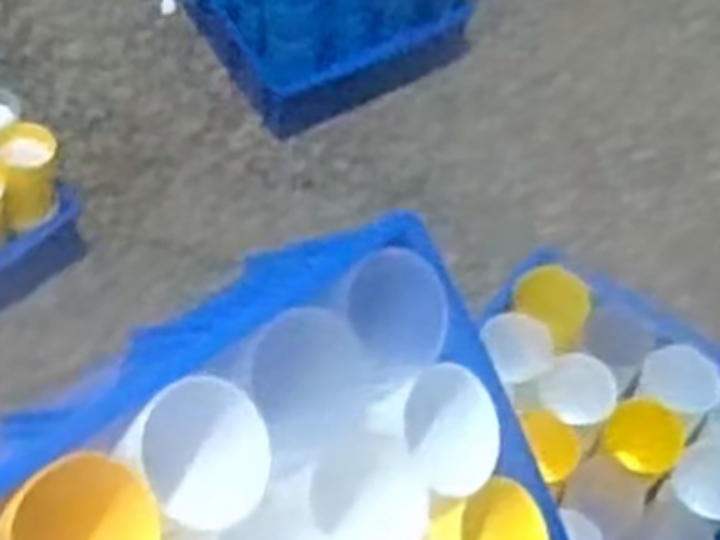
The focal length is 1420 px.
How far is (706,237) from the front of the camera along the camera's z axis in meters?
1.536

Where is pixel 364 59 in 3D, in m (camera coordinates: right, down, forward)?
(0.004, -0.224, 1.502)

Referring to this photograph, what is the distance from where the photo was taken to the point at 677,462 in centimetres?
112.8

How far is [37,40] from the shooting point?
163.0 cm

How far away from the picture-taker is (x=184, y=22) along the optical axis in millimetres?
1666

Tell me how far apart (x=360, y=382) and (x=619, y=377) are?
0.559 m

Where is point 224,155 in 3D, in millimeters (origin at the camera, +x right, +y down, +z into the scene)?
(-151, -127, 1568)

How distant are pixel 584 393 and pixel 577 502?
0.306 ft

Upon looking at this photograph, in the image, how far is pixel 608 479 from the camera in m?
1.138

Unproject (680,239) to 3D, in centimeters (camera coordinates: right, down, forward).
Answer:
(34.6, -3.3, 154.4)

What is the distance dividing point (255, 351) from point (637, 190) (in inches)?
42.62

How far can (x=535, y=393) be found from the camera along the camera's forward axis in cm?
118.2

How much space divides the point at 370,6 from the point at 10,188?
1.349 feet

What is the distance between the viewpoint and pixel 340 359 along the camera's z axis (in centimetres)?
63.7

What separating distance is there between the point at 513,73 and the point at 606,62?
121mm

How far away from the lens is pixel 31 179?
137.0 cm

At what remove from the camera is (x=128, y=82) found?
1.616 metres
